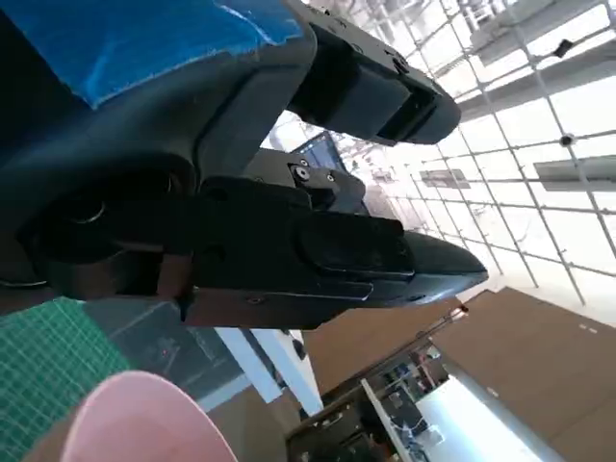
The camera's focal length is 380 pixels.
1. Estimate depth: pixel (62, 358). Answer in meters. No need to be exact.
0.3 meters.
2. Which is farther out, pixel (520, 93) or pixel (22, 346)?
Pixel (520, 93).
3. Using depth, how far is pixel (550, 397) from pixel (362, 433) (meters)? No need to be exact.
1.2 meters.
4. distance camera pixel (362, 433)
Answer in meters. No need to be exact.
2.6 meters.
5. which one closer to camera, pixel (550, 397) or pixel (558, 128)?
Pixel (550, 397).
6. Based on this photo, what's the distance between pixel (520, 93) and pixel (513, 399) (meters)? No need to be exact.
2.1 meters.
